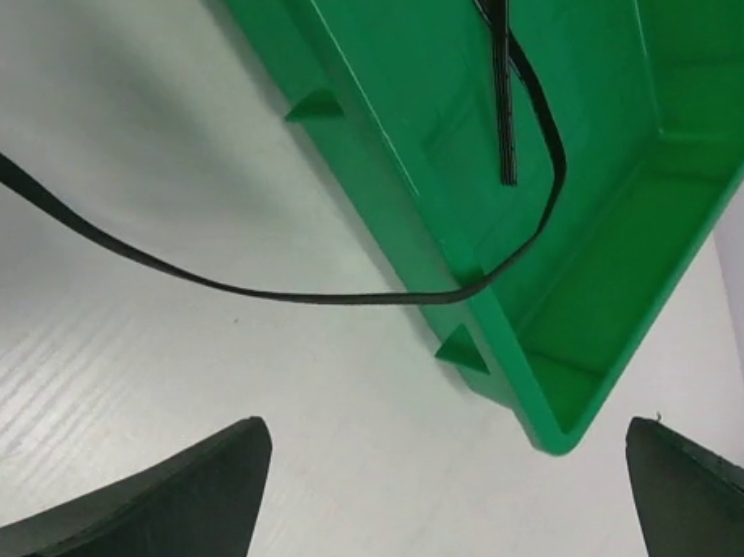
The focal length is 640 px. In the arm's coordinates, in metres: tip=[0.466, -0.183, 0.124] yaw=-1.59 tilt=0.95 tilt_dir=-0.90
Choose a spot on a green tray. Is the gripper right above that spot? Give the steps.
Green tray: at (341, 34)
Spot straight below the gripper: (207, 335)
Offset right in the image ≈ 0.014 m
Offset up in the image ≈ 0.090 m
Image right, in the arm's axes = (cos(yaw), sin(yaw)) = (cos(-1.59), sin(-1.59)) = (-0.019, -1.000)
Image up, in the arm's axes = (-sin(yaw), cos(yaw)) = (1.000, -0.019)
Move = offset right * image right + offset up * image up = 0.014 * (-0.019, -1.000) + 0.090 * (1.000, -0.019) = (0.090, -0.016) m
Goal = tip + move = (0.466, -0.183) + (0.090, -0.016) = (0.556, -0.199) m
Distance to move = sqrt(0.090^2 + (-0.016)^2) = 0.091 m
Lined up (within 0.02 m)? 0.091 >= 0.02, so no
